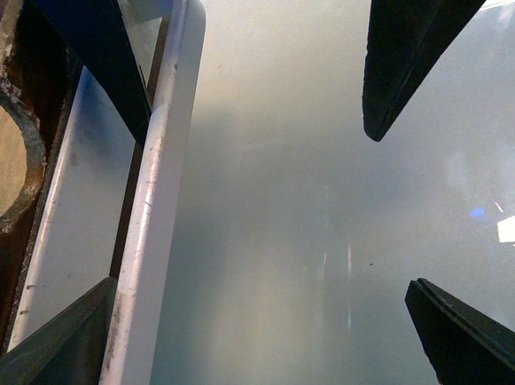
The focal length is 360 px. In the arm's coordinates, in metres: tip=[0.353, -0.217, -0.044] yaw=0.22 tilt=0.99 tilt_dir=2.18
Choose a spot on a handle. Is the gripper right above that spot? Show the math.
Handle: pixel (153, 213)
Spot straight below the gripper: (354, 325)
Error right in the picture ≈ -0.020 m
Error up in the picture ≈ 0.019 m
Picture right, in the arm's axes = (cos(yaw), sin(yaw)) = (cos(0.22), sin(0.22)) = (0.976, 0.218)
Picture up, in the arm's axes = (-sin(yaw), cos(yaw)) = (-0.218, 0.976)
Move = error right × picture right + error up × picture up = -0.020 × (0.976, 0.218) + 0.019 × (-0.218, 0.976) = (-0.024, 0.014) m
Goal = tip + move = (0.353, -0.217) + (-0.024, 0.014) = (0.329, -0.203) m
Length of the move = √((-0.024)² + 0.014²) = 0.028 m
Lined up (within 0.02 m)? 0.028 ≥ 0.02, so no
